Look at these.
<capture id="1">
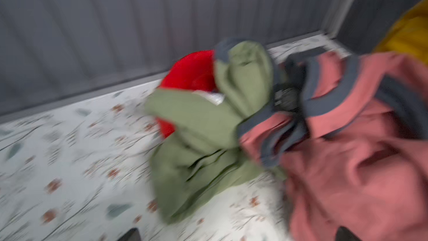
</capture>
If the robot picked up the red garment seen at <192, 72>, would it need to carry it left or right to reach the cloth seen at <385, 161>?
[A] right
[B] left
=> [A]
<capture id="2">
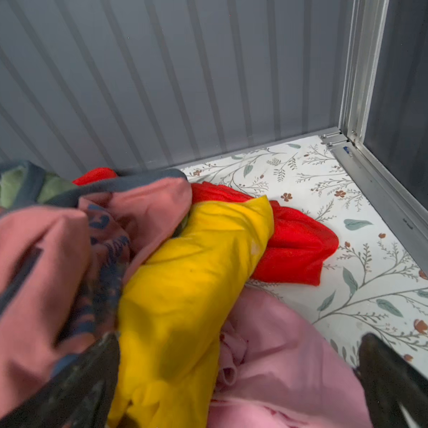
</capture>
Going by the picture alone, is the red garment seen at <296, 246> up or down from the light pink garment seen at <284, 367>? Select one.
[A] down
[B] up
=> [B]
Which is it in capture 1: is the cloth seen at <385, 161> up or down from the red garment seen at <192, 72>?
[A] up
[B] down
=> [B]
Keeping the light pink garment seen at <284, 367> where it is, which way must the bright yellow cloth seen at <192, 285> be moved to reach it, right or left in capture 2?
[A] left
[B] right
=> [B]
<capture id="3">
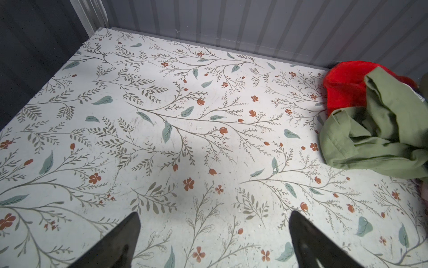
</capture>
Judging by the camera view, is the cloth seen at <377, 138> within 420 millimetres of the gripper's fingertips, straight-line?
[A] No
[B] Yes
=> [B]
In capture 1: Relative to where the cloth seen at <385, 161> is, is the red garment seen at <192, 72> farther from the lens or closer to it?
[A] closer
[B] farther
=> [B]
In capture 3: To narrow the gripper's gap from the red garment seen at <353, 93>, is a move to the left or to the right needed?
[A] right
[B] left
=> [A]
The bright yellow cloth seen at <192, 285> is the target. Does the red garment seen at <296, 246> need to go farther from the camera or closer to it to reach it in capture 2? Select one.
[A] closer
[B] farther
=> [A]
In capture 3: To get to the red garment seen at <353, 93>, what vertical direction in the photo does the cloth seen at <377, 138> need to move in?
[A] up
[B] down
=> [A]
